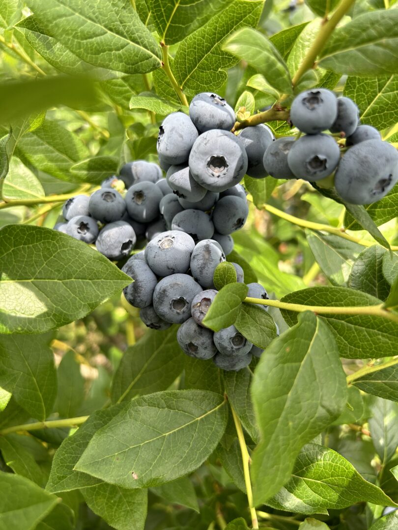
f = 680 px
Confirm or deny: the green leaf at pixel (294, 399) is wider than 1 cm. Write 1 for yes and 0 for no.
1
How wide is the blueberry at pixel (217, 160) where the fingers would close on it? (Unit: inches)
0.7 in
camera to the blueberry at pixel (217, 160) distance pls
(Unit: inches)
7.4 in
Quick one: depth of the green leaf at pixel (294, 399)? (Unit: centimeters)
16.4 cm
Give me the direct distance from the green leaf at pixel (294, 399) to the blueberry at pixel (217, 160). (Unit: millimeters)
67 mm
